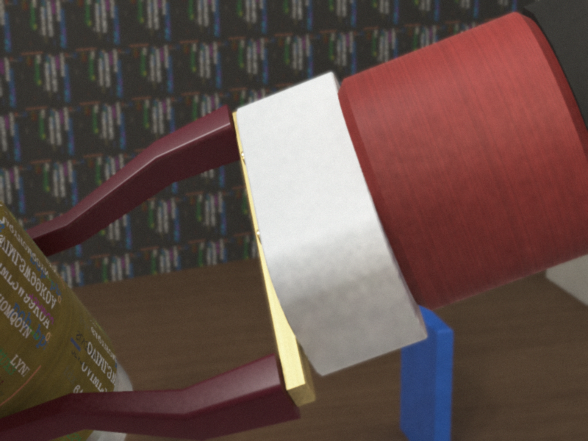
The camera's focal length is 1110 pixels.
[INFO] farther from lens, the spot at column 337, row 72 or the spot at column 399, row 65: the spot at column 337, row 72
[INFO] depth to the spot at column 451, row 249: 0.29 meters
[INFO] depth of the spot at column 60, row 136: 3.39 meters
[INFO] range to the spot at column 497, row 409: 2.67 meters
